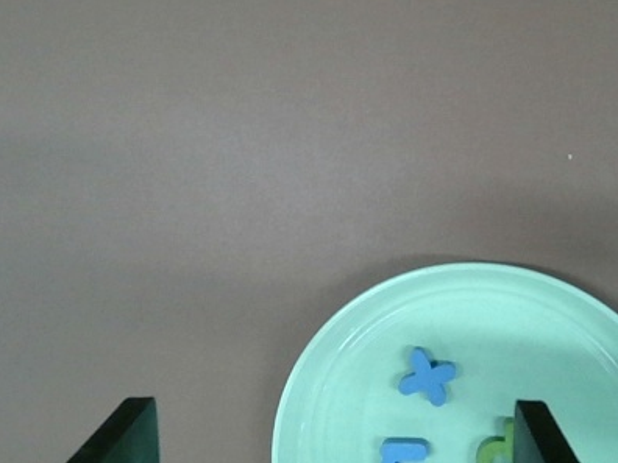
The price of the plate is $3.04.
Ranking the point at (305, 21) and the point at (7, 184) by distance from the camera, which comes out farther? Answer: The point at (7, 184) is deeper.
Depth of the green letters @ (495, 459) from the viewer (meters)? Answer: I'd say 0.299 metres.
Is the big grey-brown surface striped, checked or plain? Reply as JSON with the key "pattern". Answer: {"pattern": "plain"}
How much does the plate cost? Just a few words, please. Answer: $3.04
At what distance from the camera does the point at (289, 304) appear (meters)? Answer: About 0.333 metres.
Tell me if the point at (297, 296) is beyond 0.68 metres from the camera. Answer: no
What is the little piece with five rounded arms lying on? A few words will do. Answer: On a mint green plate
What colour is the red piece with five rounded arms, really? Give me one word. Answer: Blue
